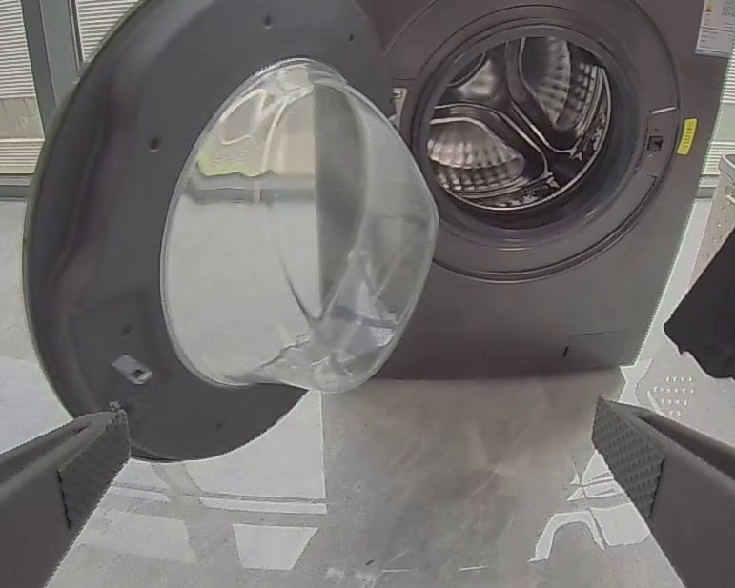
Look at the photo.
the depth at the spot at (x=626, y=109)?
59.1cm

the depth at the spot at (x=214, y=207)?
32.1cm

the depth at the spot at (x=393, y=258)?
50.7cm

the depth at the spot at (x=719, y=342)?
51.8cm

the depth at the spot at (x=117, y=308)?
28.8cm

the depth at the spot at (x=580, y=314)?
80.7cm

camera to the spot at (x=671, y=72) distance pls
55.6cm

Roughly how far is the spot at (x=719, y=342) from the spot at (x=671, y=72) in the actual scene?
35.3cm

